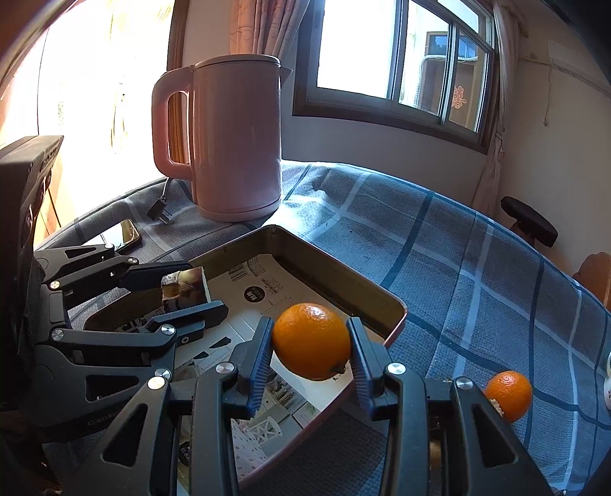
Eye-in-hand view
Of the sugarcane at (x=185, y=288) and point (x=434, y=274), which is a longer way from the camera?

point (x=434, y=274)

I want the depth gap: how far behind point (x=280, y=245) is point (x=408, y=195)? [cm]

8 cm

ok so point (x=335, y=431) and the blue checked cloth at (x=477, y=267), which one is further away from the camera in this shot

the blue checked cloth at (x=477, y=267)

Which is closer: point (x=238, y=75), point (x=389, y=141)?

point (x=238, y=75)

How far is the sugarcane at (x=185, y=288) away from the blue checked cloth at (x=477, y=267)? [cm]

32 cm

